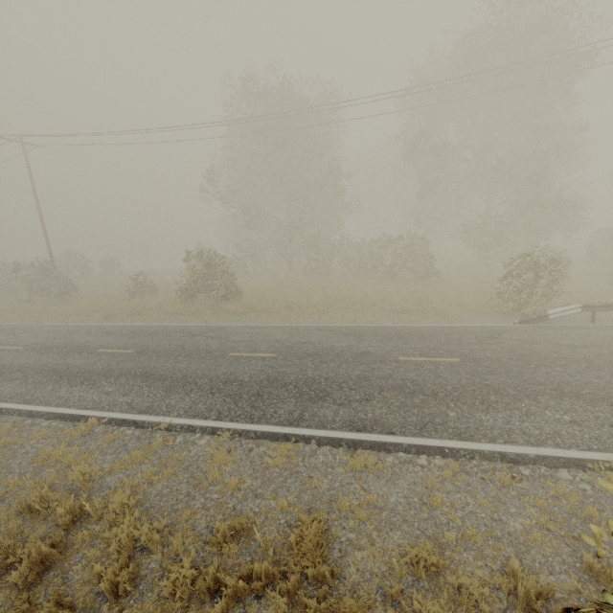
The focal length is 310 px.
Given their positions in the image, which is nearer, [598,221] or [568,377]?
[568,377]

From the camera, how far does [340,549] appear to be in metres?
4.45

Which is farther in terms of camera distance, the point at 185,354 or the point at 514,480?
the point at 185,354

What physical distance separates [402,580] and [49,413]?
30.9 feet

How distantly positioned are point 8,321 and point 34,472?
58.9 ft

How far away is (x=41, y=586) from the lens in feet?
14.1

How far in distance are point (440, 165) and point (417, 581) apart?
2354 cm

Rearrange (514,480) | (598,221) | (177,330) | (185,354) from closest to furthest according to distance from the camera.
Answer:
1. (514,480)
2. (185,354)
3. (177,330)
4. (598,221)

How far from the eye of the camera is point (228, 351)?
36.8 ft

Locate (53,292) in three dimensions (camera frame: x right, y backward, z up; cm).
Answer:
(-1998, -2417, 110)

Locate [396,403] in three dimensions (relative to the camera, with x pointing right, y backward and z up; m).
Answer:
(2.17, -7.43, -2.36)

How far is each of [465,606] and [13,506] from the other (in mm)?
7297

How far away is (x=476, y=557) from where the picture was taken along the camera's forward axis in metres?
4.21

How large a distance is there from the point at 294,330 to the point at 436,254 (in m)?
24.4

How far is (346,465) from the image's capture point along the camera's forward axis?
596 cm

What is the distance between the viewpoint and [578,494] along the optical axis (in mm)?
4996

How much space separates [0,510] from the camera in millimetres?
5531

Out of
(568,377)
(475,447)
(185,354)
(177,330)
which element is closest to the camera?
(475,447)

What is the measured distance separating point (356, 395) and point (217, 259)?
14.5 meters

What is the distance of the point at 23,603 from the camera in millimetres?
4156

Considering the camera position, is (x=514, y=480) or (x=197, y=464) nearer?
(x=514, y=480)

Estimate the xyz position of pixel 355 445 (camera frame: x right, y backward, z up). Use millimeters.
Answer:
(1025, -6367, -2895)
